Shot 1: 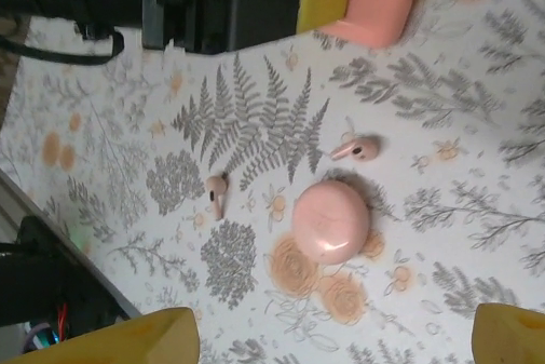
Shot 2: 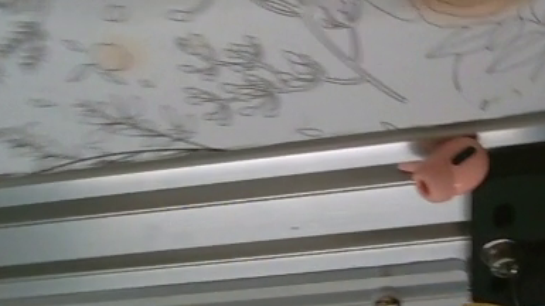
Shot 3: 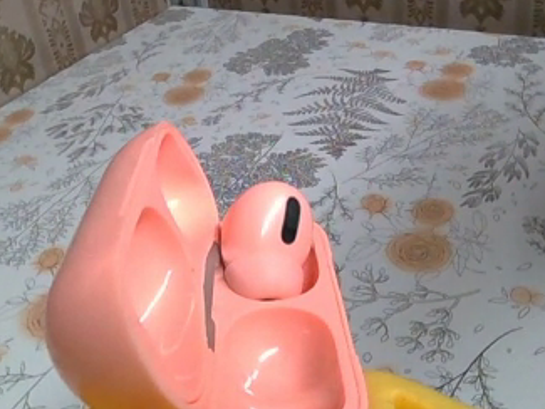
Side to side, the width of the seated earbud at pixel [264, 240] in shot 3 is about 15 mm.
